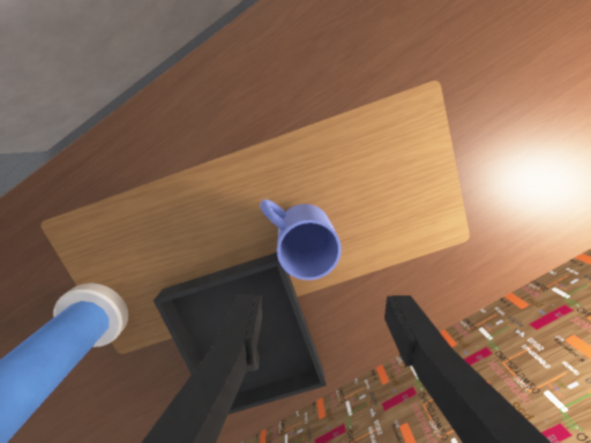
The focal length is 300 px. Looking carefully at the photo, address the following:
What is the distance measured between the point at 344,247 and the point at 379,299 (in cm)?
9.8

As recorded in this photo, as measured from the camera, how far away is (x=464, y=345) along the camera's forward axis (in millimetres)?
685

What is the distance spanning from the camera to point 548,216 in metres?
0.413

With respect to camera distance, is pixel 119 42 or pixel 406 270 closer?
pixel 406 270

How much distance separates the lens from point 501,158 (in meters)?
0.389

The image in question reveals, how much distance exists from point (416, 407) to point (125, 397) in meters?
0.556

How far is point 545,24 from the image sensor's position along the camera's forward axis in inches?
13.74

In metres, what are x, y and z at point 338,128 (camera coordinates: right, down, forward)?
(0.054, -0.115, 0.371)

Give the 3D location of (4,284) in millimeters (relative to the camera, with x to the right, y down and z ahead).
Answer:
(-398, 86, 410)

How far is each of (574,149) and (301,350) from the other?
1.507 ft

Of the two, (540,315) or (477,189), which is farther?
(540,315)

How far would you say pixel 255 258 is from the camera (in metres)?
0.413

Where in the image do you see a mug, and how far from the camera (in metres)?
(304,240), 0.404 metres

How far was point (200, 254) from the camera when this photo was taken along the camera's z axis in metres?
0.408

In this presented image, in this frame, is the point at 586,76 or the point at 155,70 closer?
the point at 586,76

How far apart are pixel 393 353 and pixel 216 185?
36.5 centimetres

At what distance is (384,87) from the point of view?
361mm

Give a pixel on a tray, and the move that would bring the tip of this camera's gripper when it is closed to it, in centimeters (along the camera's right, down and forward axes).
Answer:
(276,336), offset (-3.8, 14.0, 33.8)

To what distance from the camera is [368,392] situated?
0.725 metres
